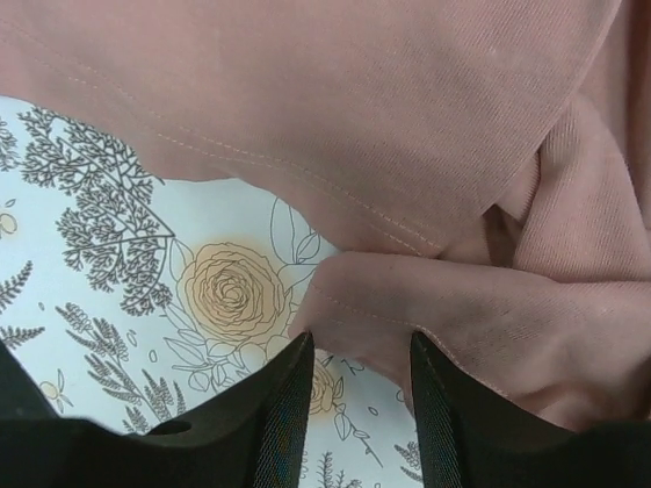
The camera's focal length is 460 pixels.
Need to move the gripper away from the floral cloth at column 146, row 291 — which way sideways should it go?
Answer:
right
In the camera view, which horizontal direction from the gripper is the pink cloth at column 515, row 165 in?
Answer:
right
compared to the pink cloth at column 515, row 165, is the floral cloth at column 146, row 291 farther from or closer to the camera?
Answer:
farther
Up or down in the image: which way must the floral cloth at column 146, row 291 move to reach the pink cloth at column 515, row 165?
Answer:
up
